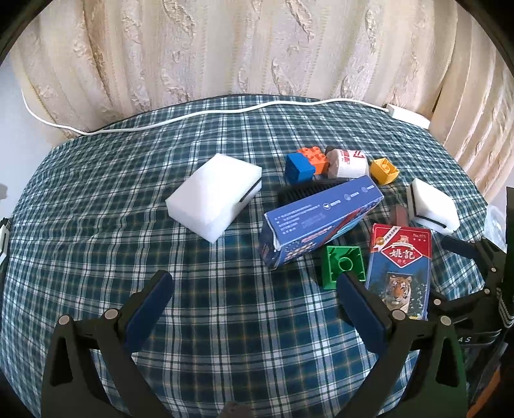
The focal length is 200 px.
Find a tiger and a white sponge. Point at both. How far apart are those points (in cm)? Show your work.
Tiger: at (400, 270), depth ≈ 11.6 cm
White sponge: at (215, 196), depth ≈ 17.2 cm
Offset across the image ≈ 15.9 cm
Depth offset = 17.2 - 11.6 = 5.6 cm
Distance = √(offset across the image² + depth offset²) = √(15.9² + 5.6²) = 16.9 cm
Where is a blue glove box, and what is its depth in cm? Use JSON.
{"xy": [321, 222], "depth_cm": 11.9}
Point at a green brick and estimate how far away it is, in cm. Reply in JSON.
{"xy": [344, 265], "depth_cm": 14.5}
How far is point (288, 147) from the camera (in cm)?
26.8
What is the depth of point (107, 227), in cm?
18.4
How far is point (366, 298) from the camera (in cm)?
7.3
